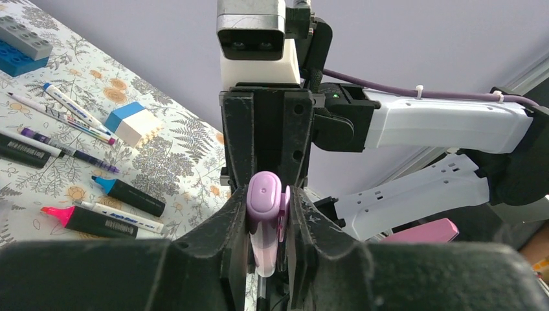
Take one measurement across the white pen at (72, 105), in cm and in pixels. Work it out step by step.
Actual span ~ 11.2 cm
Edge pixels: (45, 85), (109, 134)
Span in the image = sqrt((109 - 45)**2 + (134 - 85)**2) = 81 px
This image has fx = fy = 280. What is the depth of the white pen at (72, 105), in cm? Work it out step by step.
Distance from the camera = focal length * actual span / span in the image = 280 * 11.2 / 81 = 38.7 cm
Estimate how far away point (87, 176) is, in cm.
36.0
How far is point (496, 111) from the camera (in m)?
0.30
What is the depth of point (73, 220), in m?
0.30
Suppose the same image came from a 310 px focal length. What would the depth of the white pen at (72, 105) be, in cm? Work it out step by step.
Distance from the camera = focal length * actual span / span in the image = 310 * 11.2 / 81 = 42.9 cm
